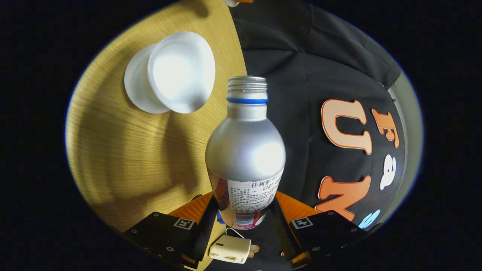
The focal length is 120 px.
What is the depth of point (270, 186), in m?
0.084
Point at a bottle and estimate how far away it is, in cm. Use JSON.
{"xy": [245, 148], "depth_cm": 7.2}
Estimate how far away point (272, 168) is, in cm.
7.7
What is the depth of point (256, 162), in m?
0.073
